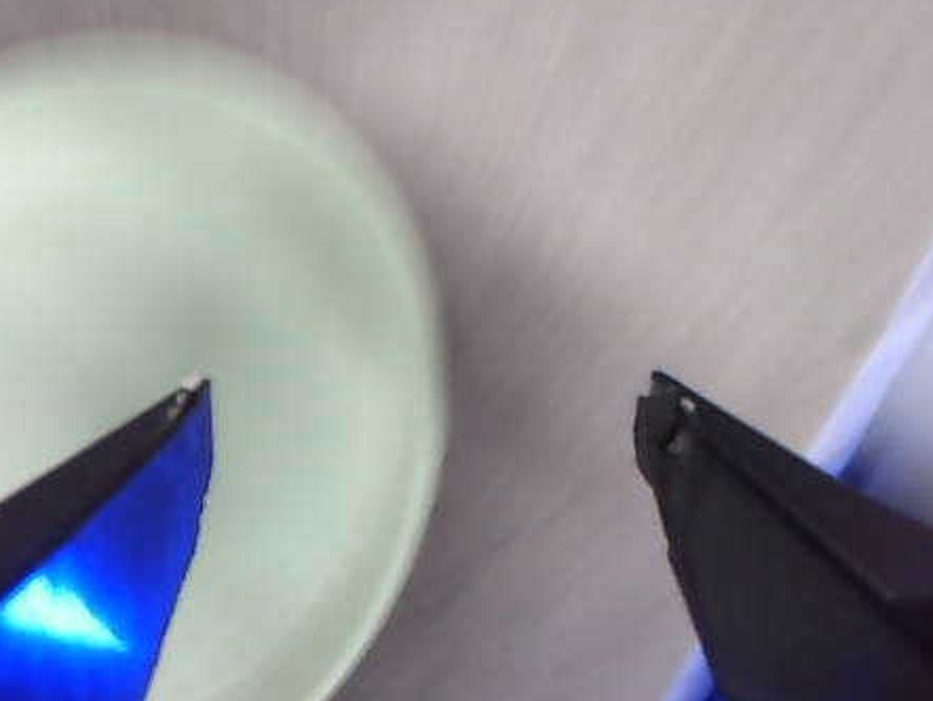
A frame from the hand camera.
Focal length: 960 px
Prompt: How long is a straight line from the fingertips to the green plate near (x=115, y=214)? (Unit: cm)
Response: 19.2 cm

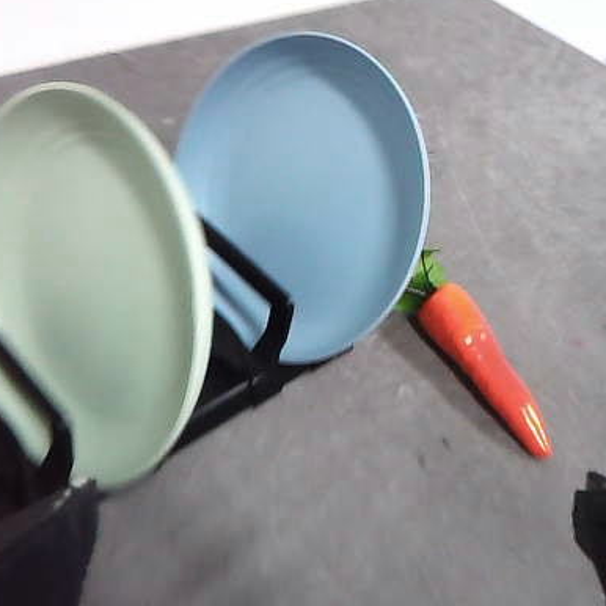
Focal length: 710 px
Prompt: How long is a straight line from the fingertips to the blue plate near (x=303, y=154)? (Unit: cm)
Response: 36.0 cm

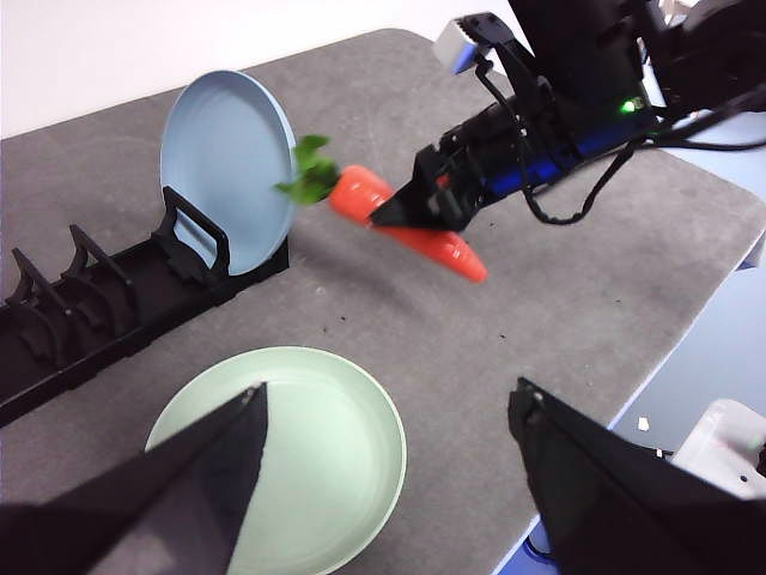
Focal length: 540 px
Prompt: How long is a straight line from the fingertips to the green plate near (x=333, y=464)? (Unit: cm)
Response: 33.5 cm

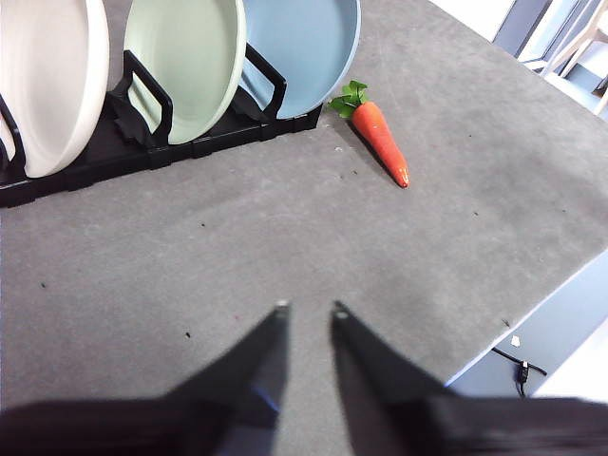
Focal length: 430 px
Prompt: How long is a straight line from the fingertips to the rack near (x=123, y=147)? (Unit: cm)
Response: 40.3 cm

